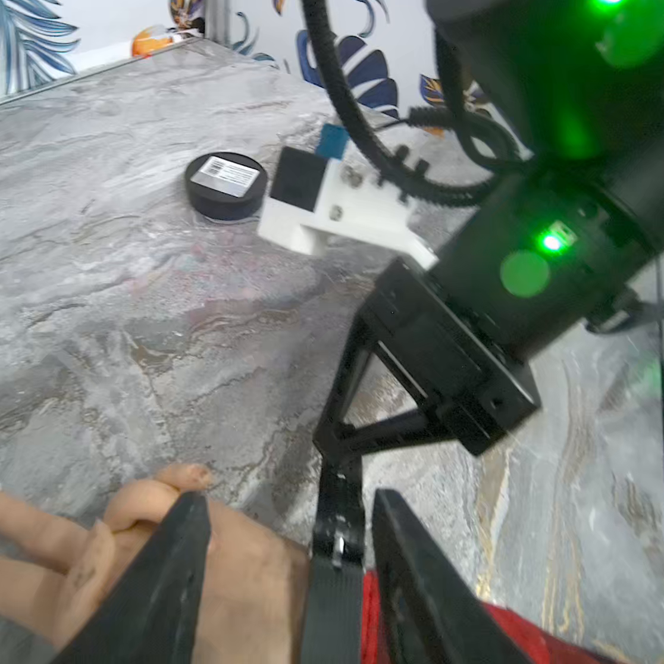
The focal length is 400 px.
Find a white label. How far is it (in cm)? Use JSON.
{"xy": [226, 177], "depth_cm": 39.4}
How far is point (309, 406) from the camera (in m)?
0.271
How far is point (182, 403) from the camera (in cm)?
26.0
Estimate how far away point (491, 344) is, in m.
0.142
